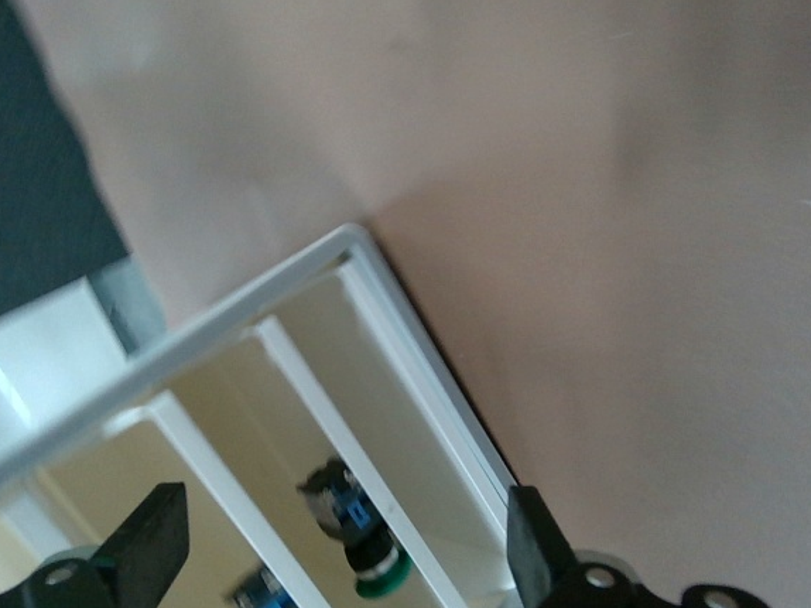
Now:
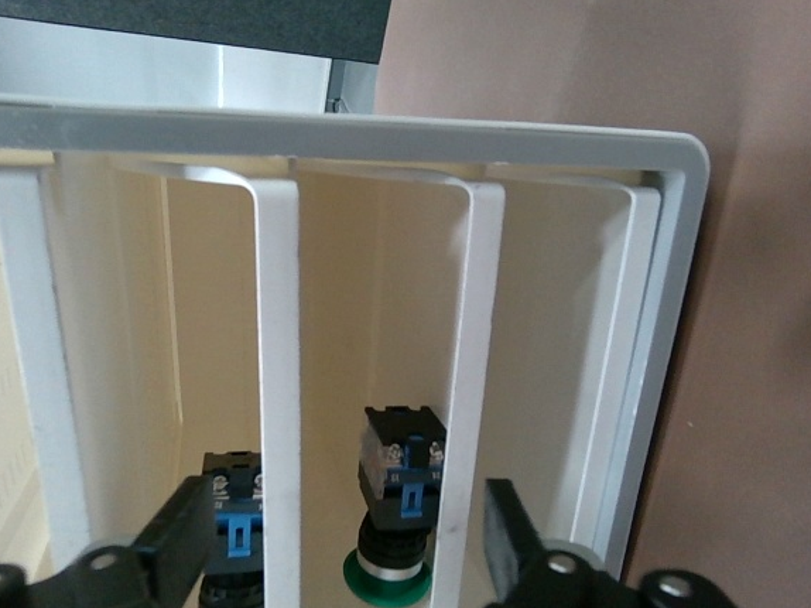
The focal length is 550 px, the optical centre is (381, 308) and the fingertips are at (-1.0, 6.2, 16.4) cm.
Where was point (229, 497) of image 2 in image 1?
[255, 601]
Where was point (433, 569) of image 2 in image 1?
[401, 543]
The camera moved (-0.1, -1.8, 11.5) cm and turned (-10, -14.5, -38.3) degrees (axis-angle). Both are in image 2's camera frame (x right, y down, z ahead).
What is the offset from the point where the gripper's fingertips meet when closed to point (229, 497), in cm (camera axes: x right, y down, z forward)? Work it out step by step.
Same point in image 1: (255, 601)
Lens distortion: small
With the camera's turn undone = (255, 601) rotated by (10, 14.5, 38.3) degrees = (283, 400)
Parallax in y = 400 - 497 = -97 px
Pixels from centre = 400 - 308 = 92 px
Depth = (focal length × move down - pixels from centre × move ahead) / parallax = (550 × (-1.8) - 92 × 11.5) / (-97) = (-990 - 1058) / (-97) = -2048 / (-97) = 21.1 cm
Right of the camera = (x - centre x) × depth / focal length = (229 - 381) × 21.1 / 550 = -5.8 cm
Down from the camera = (y - centre y) × depth / focal length = (497 - 308) × 21.1 / 550 = 7.3 cm
From the fingertips = (right, down, depth) - fingertips = (-5.8, 7.3, 21.1) - (-1.0, 6.2, 16.4) = (-4.8, 1.1, 4.7) cm
Between the fingers? no
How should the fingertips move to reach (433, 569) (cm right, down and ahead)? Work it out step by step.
Same point in image 1: (401, 543)
Lens distortion: small
With the camera's turn undone = (401, 543) rotated by (10, 14.5, 38.3) degrees = (414, 452)
Parallax in y = 452 - 569 = -117 px
Pixels from centre = 452 - 308 = 144 px
Depth = (focal length × move down - pixels from centre × move ahead) / parallax = (550 × (-1.8) - 144 × 11.5) / (-117) = (-990 - 1656) / (-117) = -2646 / (-117) = 22.6 cm
Right of the camera = (x - centre x) × depth / focal length = (433 - 381) × 22.6 / 550 = 2.1 cm
Down from the camera = (y - centre y) × depth / focal length = (569 - 308) × 22.6 / 550 = 10.7 cm
From the fingertips = (right, down, depth) - fingertips = (2.1, 10.7, 22.6) - (-1.0, 6.2, 16.4) = (3.1, 4.5, 6.2) cm
Between the fingers? no
